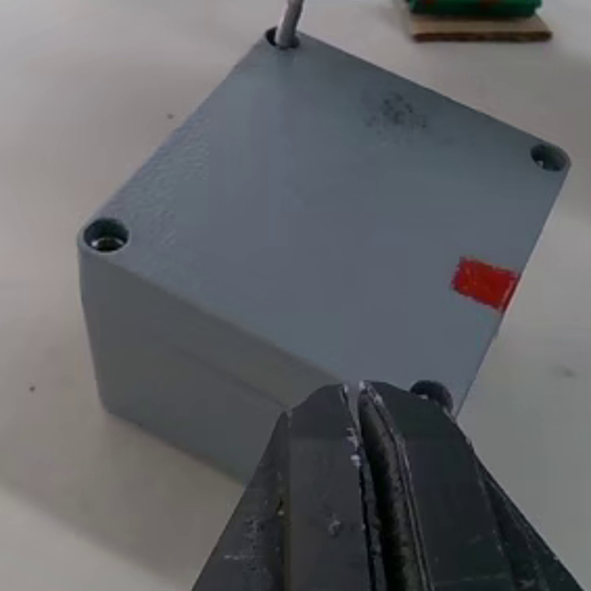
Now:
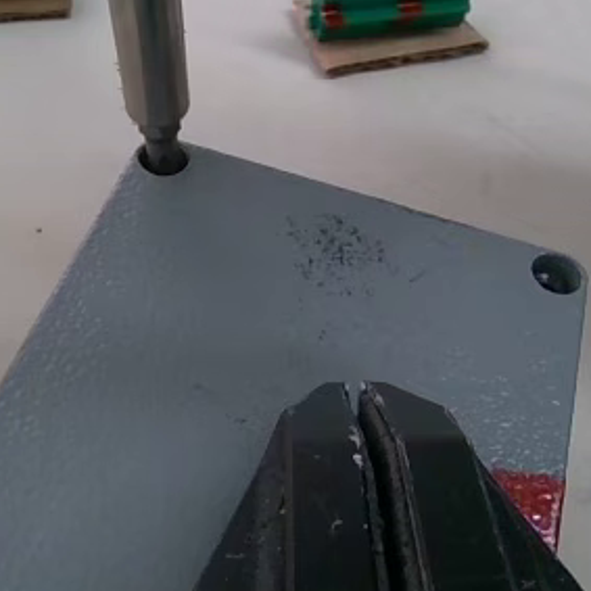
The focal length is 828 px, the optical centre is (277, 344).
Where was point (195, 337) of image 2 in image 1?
[286, 148]
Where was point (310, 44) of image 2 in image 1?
[404, 14]
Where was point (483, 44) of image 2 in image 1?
[547, 34]
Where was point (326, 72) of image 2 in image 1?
[414, 36]
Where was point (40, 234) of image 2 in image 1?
[171, 117]
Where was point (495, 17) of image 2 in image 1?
[562, 16]
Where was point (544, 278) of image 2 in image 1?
[540, 162]
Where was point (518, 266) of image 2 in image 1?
[522, 149]
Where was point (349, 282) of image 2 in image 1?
[398, 136]
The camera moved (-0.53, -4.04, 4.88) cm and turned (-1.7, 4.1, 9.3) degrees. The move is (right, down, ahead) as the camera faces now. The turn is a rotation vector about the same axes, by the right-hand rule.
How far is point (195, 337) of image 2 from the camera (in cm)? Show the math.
Match in image 1: (286, 148)
Lens distortion: small
Corrected for the turn = (286, 148) rotated by (1.7, -4.1, -9.3) degrees = (193, 127)
Shift in y = 127 − 337 = -210 px
Pixels from centre = 127 − 344 = -217 px
Depth = (focal length × move down − pixels from centre × move ahead) / shift = (828 × (-4.04) − (-217) × 4.88) / (-210) = (-3345.12 − (-1058.96)) / (-210) = -2286.16 / (-210) = 10.9 cm
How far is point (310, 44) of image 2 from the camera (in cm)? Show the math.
Match in image 1: (404, 14)
Lens distortion: small
Corrected for the turn = (404, 14) rotated by (1.7, -4.1, -9.3) degrees = (288, -24)
Shift in y = -24 − 44 = -68 px
Pixels from centre = -24 − 344 = -368 px
Depth = (focal length × move down − pixels from centre × move ahead) / shift = (828 × (-4.04) − (-368) × 4.88) / (-68) = (-3345.12 − (-1795.84)) / (-68) = -1549.28 / (-68) = 22.8 cm
